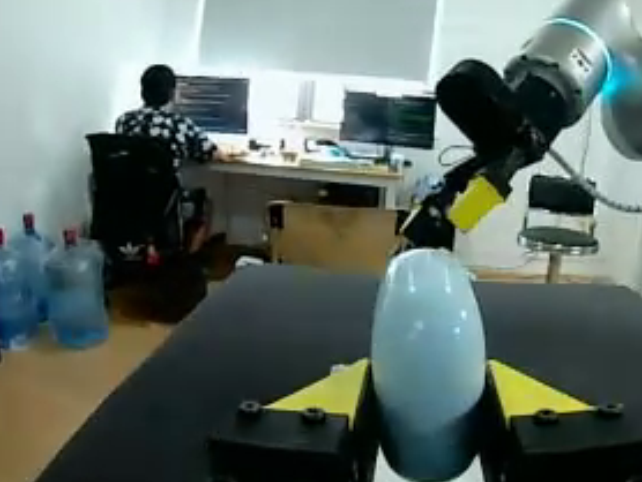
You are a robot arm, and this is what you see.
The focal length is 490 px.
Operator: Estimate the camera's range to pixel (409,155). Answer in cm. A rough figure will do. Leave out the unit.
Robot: 283
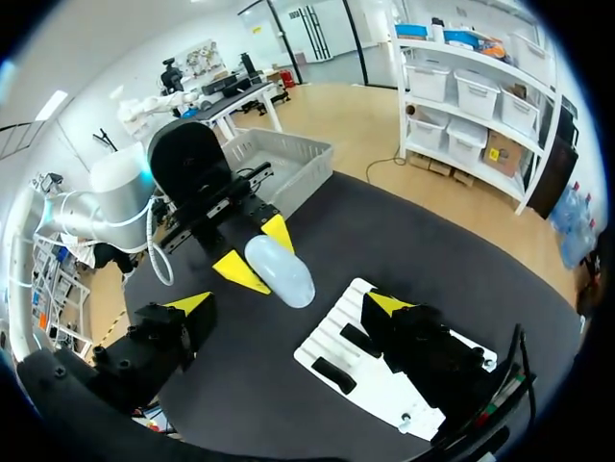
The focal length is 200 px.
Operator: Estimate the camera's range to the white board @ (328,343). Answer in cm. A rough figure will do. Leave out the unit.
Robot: 25
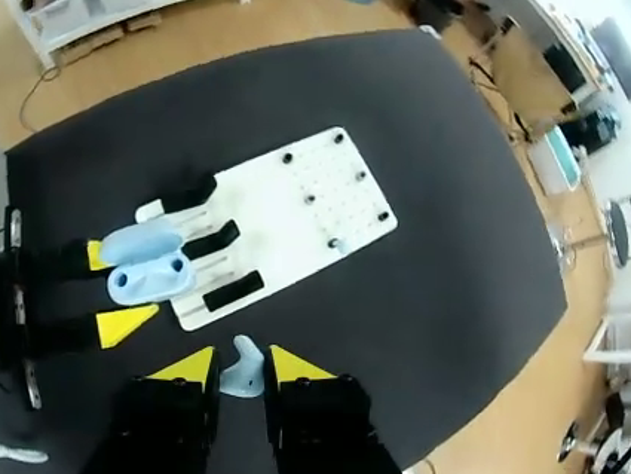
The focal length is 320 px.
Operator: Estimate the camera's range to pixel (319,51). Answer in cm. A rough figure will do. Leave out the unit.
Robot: 46
